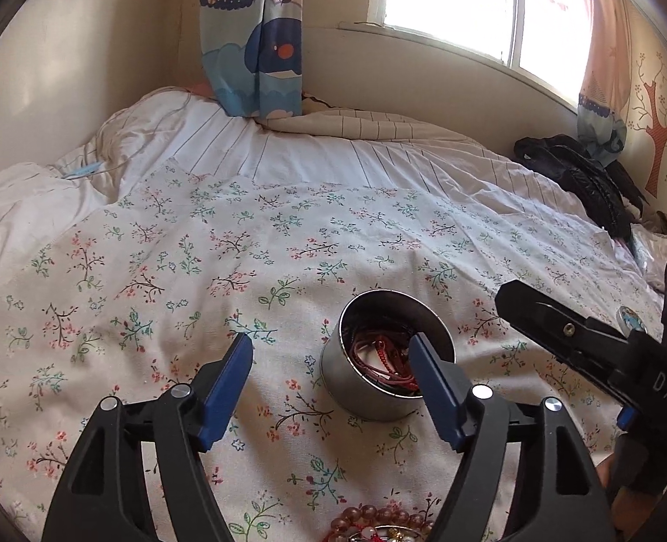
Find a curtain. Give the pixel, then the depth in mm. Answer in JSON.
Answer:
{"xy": [252, 49], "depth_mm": 577}

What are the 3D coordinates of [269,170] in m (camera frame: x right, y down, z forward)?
(-0.138, -0.217, 0.544)

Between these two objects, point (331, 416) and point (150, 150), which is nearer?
point (331, 416)

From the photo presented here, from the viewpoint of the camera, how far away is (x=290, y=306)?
0.788 feet

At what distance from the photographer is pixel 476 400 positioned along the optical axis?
0.222ft

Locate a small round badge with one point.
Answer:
(630, 317)

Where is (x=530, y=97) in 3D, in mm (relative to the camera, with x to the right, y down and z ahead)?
(868, -755, 751)

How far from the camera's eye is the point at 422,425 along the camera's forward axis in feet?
0.591

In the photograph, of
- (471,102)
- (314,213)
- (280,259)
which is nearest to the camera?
(280,259)

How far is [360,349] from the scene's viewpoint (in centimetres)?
20.8

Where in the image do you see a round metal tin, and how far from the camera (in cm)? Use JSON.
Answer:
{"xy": [352, 377], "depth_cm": 16.5}

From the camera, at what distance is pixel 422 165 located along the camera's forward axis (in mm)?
629

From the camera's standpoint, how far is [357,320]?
220 millimetres

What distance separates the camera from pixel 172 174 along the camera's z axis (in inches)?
17.20

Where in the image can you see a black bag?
(585, 180)

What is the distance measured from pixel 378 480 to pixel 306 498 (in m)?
0.052

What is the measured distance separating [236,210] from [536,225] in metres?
0.608

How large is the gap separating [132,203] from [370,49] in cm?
92.8

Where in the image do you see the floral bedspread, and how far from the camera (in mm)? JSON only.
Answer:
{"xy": [199, 267], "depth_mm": 293}

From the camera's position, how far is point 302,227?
1.194ft

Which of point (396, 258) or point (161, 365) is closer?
point (161, 365)

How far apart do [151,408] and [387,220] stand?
0.394 meters
